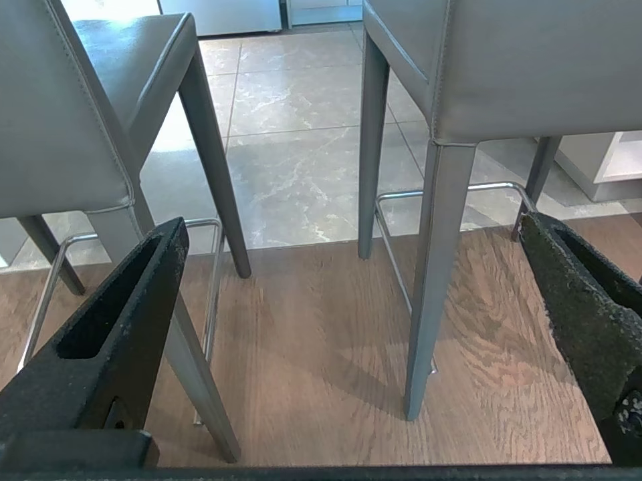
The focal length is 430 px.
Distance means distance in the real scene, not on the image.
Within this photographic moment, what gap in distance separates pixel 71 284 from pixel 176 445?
465mm

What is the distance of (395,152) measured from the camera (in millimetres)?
1381

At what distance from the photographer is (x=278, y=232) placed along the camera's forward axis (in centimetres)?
112.9

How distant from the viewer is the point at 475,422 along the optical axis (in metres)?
0.743

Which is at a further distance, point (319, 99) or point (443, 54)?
point (319, 99)

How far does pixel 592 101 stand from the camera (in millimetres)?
390

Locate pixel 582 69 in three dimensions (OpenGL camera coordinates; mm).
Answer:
(225, 147, -369)

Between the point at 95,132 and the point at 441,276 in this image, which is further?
the point at 441,276

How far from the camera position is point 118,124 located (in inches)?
13.53

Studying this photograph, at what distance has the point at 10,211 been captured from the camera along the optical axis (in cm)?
35.5

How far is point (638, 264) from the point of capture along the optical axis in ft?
3.255

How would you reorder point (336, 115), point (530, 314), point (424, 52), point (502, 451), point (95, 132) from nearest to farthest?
point (95, 132)
point (424, 52)
point (502, 451)
point (530, 314)
point (336, 115)

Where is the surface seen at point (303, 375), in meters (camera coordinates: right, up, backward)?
(-0.034, -0.258, -0.828)

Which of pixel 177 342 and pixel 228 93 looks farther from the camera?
pixel 228 93

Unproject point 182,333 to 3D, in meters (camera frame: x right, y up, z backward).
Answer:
(-0.155, -0.105, -0.488)

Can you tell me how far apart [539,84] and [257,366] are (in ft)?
2.239

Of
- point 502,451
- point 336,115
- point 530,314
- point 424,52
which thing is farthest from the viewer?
point 336,115

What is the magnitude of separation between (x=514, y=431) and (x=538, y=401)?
3.12 inches

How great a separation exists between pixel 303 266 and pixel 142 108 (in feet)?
2.182

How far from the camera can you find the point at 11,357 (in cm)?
88.8

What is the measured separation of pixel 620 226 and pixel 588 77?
88.6 cm

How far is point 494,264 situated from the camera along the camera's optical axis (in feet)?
3.295

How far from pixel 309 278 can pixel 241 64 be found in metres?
1.376
